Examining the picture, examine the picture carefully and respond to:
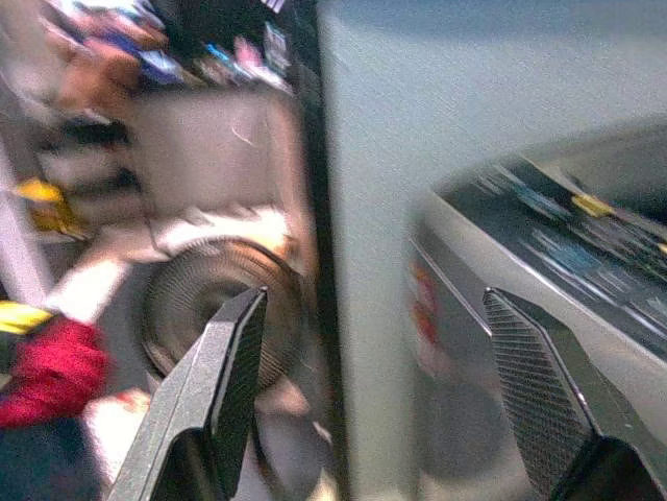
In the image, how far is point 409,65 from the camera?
18.74 inches

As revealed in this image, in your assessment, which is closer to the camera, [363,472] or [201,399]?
[201,399]

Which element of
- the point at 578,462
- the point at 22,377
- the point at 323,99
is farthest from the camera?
the point at 22,377

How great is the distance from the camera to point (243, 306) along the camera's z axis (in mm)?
99

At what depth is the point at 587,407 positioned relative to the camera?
6.9 cm

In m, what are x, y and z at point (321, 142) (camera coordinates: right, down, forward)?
(-0.016, -0.125, 0.512)

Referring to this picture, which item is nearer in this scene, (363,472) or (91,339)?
(91,339)

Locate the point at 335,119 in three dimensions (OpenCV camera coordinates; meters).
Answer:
(0.000, -0.149, 0.497)

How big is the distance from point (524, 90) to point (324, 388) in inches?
22.03

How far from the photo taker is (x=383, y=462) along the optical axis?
0.834 metres

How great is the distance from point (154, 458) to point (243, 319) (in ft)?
0.108

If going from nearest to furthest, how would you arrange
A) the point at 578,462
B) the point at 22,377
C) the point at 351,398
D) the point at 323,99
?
the point at 578,462 < the point at 323,99 < the point at 22,377 < the point at 351,398

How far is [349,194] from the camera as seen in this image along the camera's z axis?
0.546m

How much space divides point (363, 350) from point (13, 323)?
58.6cm

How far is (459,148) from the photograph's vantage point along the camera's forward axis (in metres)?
0.530

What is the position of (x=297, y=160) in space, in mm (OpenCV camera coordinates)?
(-47, -106, 525)

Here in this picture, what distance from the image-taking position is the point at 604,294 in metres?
0.235

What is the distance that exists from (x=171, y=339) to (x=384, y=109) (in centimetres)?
59.9

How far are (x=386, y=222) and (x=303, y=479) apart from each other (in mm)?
695

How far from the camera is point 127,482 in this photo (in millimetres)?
65

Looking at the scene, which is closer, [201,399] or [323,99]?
[201,399]

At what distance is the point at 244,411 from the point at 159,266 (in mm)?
781

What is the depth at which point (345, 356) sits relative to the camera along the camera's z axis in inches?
27.24
